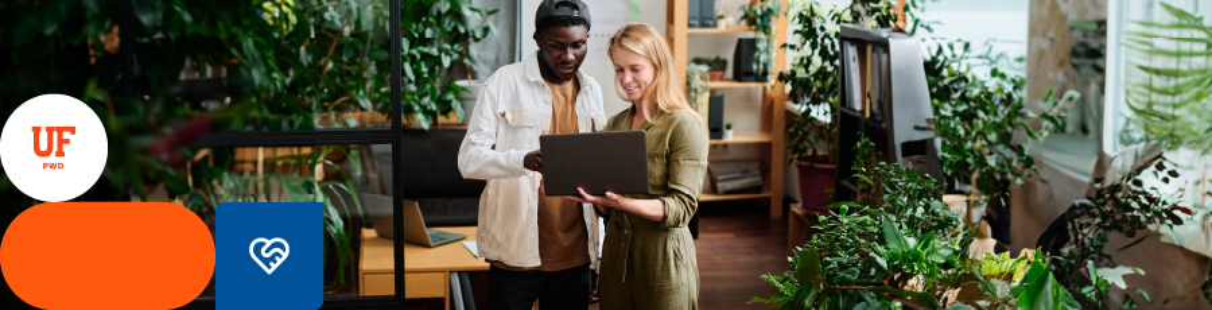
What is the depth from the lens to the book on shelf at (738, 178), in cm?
507.4
